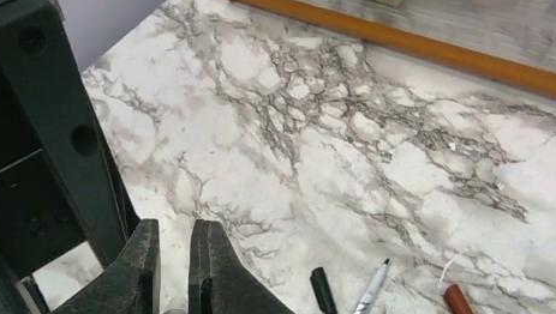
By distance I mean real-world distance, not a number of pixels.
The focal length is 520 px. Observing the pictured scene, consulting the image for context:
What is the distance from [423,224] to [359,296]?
3.27 inches

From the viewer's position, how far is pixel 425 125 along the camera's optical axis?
51.7 centimetres

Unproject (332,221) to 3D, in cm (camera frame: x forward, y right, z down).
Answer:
(48.9, 4.8, 5.9)

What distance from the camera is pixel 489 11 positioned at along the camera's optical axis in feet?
1.859

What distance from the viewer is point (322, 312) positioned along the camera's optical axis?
0.445m

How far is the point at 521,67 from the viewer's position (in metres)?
0.498

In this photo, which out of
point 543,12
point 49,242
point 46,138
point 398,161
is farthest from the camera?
point 543,12

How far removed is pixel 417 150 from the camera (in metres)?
0.506

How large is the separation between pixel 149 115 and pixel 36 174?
0.470 m

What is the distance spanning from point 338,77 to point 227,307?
1.685ft

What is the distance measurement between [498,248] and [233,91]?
322 mm

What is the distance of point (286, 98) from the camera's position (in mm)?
583

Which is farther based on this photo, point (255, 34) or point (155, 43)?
point (155, 43)

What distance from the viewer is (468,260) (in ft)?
1.441

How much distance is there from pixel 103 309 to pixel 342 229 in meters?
0.415

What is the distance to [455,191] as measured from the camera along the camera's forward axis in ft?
1.554

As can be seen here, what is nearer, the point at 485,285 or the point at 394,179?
the point at 485,285

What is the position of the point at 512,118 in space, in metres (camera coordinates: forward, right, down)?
(0.497, 0.207, -0.035)

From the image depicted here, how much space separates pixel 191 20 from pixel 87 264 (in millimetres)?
356

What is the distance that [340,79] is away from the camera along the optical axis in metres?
0.576

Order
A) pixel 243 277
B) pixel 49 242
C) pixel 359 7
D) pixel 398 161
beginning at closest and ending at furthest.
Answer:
pixel 243 277 → pixel 49 242 → pixel 398 161 → pixel 359 7

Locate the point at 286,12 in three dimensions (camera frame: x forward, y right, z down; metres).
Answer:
(0.635, 0.008, -0.174)

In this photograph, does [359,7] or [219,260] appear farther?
[359,7]
